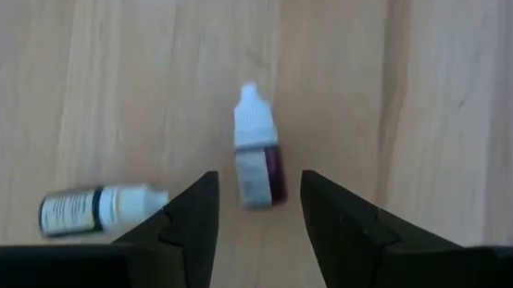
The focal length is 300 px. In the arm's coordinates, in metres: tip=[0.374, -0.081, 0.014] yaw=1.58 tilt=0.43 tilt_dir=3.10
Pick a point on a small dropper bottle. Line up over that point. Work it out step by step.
Small dropper bottle: at (256, 159)
Spot straight below the gripper: (257, 180)
Offset right in the image ~ 0.000 m
Offset up in the image ~ 0.007 m
Image right, in the arm's axes = (cos(yaw), sin(yaw)) = (cos(1.58), sin(1.58)) = (-0.009, 1.000)
Image up, in the arm's axes = (-sin(yaw), cos(yaw)) = (-1.000, -0.009)
Move = offset right * image right + offset up * image up = 0.000 * (-0.009, 1.000) + 0.007 * (-1.000, -0.009) = (-0.007, 0.000) m
Goal = tip + move = (0.374, -0.081) + (-0.007, 0.000) = (0.367, -0.081) m
Distance to move = sqrt((-0.007)**2 + 0.000**2) = 0.007 m
Lined up already (within 0.02 m)? 0.007 < 0.02, so yes
